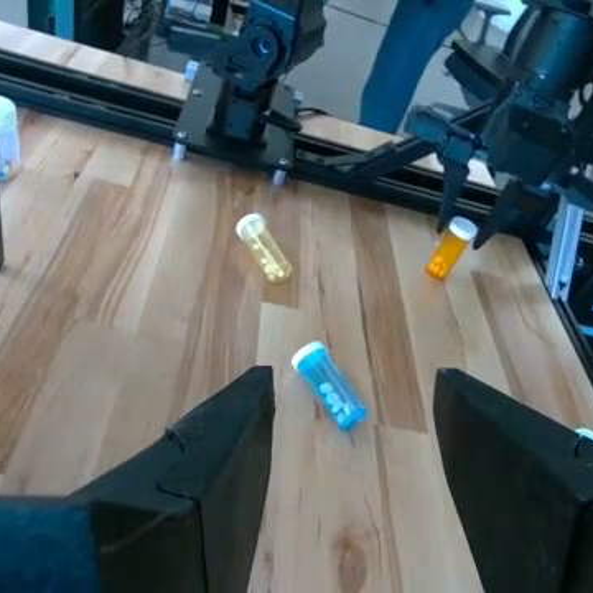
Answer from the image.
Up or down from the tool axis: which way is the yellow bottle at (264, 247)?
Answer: down
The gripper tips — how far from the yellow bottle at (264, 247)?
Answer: around 37.0cm
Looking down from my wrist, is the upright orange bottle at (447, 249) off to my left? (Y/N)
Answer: N
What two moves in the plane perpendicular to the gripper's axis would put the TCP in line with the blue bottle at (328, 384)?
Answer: left: 0.1cm, then down: 13.1cm
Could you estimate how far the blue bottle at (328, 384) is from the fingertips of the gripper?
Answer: around 27.6cm
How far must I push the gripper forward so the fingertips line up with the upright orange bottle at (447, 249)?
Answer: around 40.7cm
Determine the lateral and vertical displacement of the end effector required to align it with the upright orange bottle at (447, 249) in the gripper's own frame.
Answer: right: 11.7cm, then down: 7.4cm
